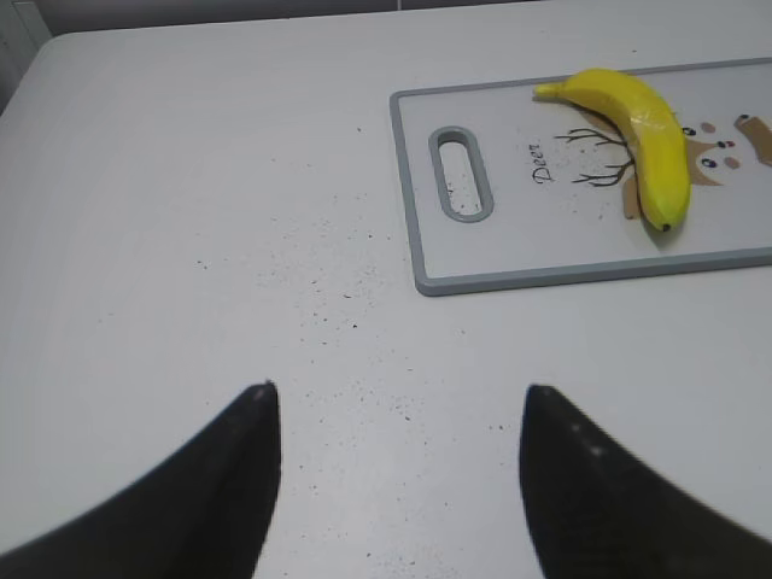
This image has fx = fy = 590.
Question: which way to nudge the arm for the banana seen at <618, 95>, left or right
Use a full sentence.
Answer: Compared with the jaws, the banana seen at <618, 95> is off to the right.

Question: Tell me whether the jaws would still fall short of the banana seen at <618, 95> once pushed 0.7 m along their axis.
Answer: no

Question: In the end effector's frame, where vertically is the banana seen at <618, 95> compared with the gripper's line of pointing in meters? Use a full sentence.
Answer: The TCP, moving up or down in the tool frame to center on the banana seen at <618, 95>, needs to go 0.037 m up.

